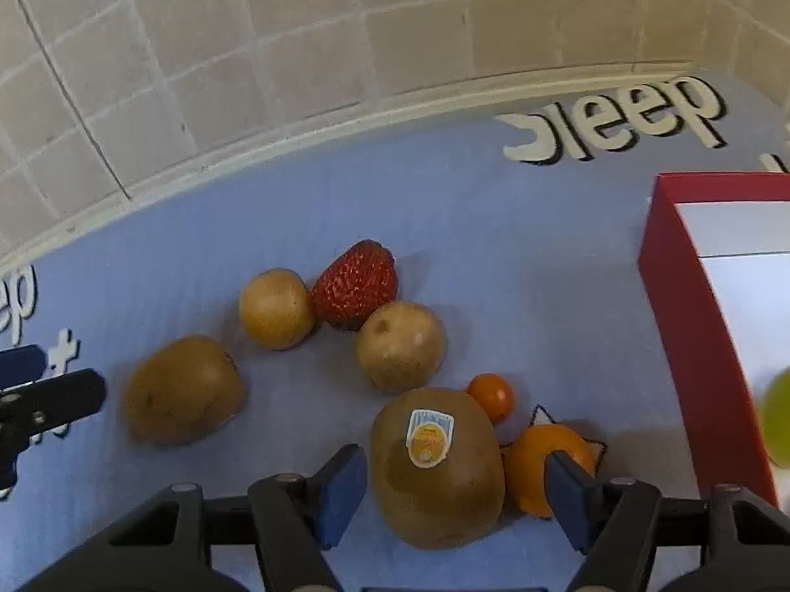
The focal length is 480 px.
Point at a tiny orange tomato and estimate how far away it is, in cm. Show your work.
Position in the image: (492, 395)
Edge pixels: (478, 375), (511, 415)
Size in the image = √((511 - 478)² + (415 - 375)²) = 52 px
Real size ≈ 2.4 cm
Distance from the camera = focal length × real size / size in the image = 480 × 2.4 / 52 = 22.2 cm
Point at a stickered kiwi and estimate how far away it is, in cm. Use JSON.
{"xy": [439, 469], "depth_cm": 16.8}
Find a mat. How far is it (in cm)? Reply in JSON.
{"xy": [520, 247], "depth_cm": 27.4}
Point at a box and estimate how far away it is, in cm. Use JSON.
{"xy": [687, 337], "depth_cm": 19.8}
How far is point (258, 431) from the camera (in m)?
0.23
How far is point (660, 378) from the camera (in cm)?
22.3
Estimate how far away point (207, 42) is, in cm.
24.6
